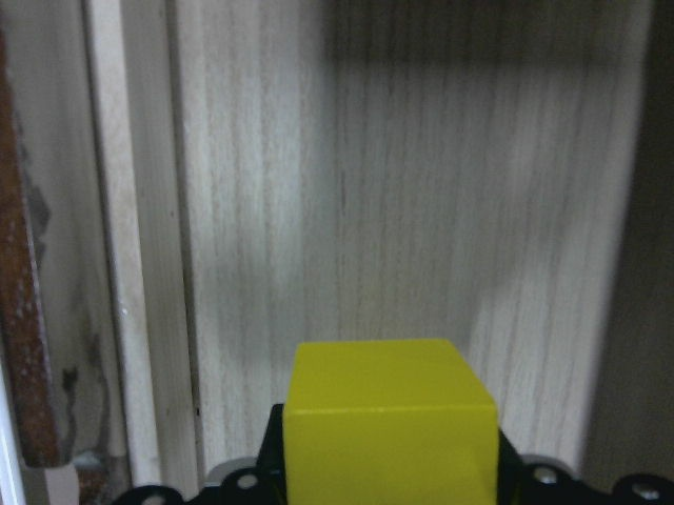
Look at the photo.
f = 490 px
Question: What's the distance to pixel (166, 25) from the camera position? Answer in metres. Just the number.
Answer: 0.152

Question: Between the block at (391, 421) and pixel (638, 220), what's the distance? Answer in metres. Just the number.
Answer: 0.129

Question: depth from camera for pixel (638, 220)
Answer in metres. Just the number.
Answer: 0.178

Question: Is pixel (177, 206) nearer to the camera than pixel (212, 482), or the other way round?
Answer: pixel (212, 482)

